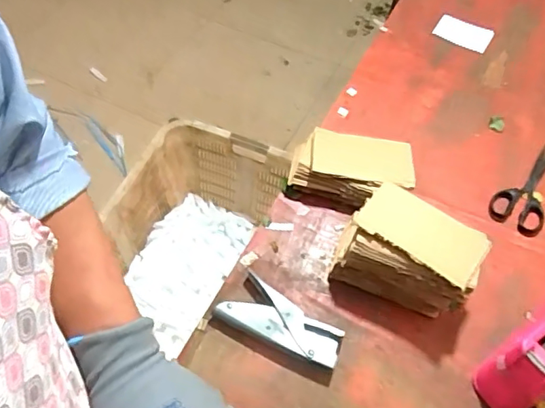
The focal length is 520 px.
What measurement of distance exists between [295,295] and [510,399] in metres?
0.257

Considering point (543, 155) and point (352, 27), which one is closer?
point (543, 155)

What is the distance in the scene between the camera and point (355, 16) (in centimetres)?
206.8

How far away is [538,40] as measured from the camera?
935 millimetres

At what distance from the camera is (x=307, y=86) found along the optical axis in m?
1.949

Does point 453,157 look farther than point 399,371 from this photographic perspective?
Yes

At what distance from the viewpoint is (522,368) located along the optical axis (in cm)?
54.2

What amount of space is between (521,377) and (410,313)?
14.0cm

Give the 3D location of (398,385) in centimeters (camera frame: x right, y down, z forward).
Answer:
(14.3, 20.7, 60.8)

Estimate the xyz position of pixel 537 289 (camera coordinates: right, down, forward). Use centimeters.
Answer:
(33.4, 10.7, 67.8)

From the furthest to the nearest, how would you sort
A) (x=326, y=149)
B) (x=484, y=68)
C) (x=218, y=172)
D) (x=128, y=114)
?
(x=128, y=114) > (x=218, y=172) > (x=484, y=68) > (x=326, y=149)

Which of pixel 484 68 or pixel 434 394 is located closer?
pixel 434 394

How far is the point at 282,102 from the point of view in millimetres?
1967

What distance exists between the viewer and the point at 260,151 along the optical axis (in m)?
1.346

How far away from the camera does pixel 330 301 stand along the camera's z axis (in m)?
0.662

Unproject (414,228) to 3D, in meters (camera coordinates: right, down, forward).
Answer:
(0.164, 0.027, 0.612)

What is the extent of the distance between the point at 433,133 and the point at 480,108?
9.7 cm

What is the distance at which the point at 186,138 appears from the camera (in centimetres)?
139.0

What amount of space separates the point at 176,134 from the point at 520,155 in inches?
33.60

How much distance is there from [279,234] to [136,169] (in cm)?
70.1

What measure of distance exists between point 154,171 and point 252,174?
0.895ft

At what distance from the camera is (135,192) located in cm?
131.8

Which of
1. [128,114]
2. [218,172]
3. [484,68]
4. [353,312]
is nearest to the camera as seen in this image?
[353,312]
